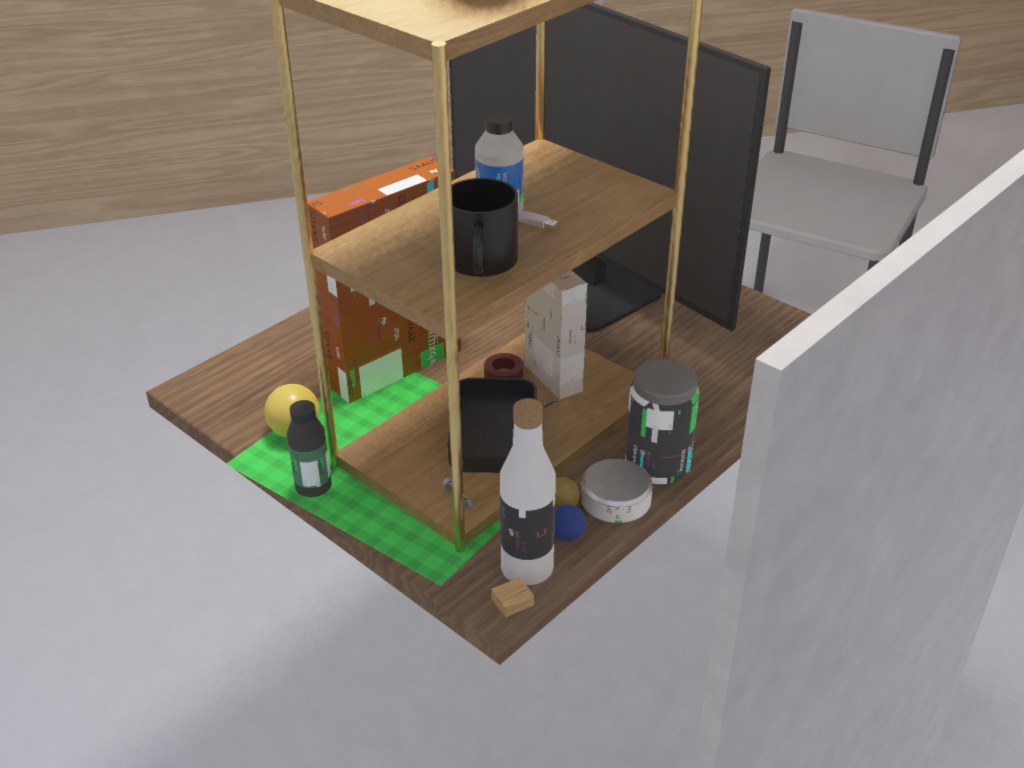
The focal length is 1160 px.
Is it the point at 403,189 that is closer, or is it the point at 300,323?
the point at 403,189

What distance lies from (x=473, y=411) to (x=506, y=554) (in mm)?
280

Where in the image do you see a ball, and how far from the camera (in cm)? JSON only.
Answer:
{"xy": [569, 522], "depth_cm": 133.4}

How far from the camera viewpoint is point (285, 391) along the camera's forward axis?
4.849ft

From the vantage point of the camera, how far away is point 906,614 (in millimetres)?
1377

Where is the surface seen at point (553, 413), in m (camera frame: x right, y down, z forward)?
(0.054, 0.039, 1.523)

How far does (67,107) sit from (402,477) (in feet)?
8.716

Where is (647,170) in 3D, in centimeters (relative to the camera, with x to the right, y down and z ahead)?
(18.4, -28.9, 157.5)

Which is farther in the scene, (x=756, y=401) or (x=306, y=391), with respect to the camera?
(x=306, y=391)

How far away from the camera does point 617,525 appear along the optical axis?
4.533 ft

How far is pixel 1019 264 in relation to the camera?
1.108 metres

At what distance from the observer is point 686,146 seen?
135.0 centimetres

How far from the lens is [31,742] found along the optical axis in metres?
2.212

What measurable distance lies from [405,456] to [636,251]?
0.466 m

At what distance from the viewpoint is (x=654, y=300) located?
176.3cm

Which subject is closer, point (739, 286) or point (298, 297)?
point (739, 286)

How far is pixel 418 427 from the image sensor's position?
150.1 cm

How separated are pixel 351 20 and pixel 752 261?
2.703m

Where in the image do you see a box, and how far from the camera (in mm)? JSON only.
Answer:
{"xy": [557, 334], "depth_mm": 1490}
